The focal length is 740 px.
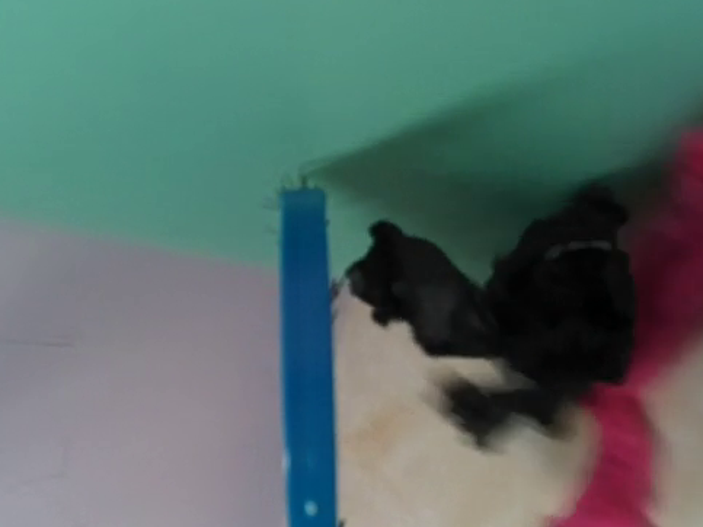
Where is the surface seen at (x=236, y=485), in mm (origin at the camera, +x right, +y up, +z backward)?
(-71, -139, -450)

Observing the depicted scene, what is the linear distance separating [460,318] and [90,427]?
12.84 inches

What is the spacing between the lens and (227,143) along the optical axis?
0.564ft

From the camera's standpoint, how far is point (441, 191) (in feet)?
0.632

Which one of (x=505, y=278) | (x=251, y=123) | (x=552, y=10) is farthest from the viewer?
(x=505, y=278)

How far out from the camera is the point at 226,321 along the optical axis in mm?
440

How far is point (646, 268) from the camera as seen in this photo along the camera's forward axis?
0.191 metres

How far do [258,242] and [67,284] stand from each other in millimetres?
239

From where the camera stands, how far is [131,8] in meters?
0.133

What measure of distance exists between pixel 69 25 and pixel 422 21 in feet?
0.229

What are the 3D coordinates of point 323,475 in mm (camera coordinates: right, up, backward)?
(-4, -30, -105)

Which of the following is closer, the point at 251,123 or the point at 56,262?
the point at 251,123

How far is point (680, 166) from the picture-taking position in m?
0.183

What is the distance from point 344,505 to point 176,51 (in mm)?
256

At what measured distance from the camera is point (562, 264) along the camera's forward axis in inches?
7.19

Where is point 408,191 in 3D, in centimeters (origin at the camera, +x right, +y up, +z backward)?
(1.5, 1.9, -19.2)

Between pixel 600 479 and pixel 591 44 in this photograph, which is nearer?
pixel 591 44

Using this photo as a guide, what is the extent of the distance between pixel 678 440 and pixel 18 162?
17.6 cm

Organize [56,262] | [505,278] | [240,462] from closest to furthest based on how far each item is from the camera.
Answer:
[505,278]
[56,262]
[240,462]

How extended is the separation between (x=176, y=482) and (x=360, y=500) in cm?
16.1

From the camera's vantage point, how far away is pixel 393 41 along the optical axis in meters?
0.144

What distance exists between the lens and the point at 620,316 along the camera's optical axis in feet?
0.580
